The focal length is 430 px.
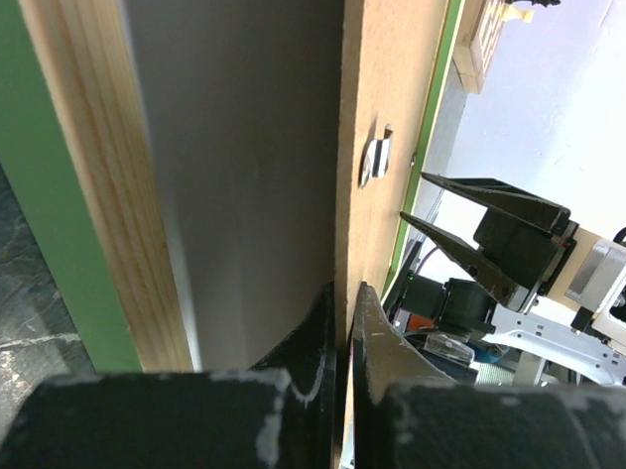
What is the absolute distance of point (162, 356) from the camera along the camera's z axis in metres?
0.12

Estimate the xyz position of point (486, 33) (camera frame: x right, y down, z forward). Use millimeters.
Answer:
(190, -220, 454)

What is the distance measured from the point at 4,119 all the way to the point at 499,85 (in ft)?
2.61

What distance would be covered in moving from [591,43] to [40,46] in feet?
2.61

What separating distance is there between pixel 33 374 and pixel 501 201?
12.65 inches

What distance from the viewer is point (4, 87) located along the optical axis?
70 mm

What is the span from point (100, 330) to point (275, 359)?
0.05 meters

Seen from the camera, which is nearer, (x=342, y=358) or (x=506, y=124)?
(x=342, y=358)

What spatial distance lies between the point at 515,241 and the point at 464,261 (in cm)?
4.4

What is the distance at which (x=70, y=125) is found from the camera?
0.07m

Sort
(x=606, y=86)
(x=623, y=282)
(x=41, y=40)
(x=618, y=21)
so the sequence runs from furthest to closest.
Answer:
(x=606, y=86) → (x=618, y=21) → (x=623, y=282) → (x=41, y=40)

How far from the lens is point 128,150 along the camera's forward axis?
8.3 cm

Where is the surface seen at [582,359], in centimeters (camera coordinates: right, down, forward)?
(37.5, 17.4, 56.2)

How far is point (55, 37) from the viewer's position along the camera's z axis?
6.6 centimetres

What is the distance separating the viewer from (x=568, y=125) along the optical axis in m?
0.71

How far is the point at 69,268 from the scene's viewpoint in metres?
0.09

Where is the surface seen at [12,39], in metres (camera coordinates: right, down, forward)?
(-0.043, -0.028, 0.066)

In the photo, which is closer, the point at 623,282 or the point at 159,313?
the point at 159,313

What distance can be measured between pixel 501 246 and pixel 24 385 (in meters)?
0.34

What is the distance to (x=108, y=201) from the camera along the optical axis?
0.273 ft

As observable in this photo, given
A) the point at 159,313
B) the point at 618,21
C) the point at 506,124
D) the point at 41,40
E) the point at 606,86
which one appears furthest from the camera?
the point at 506,124

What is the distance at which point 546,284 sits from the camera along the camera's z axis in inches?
12.27

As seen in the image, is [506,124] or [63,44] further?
[506,124]
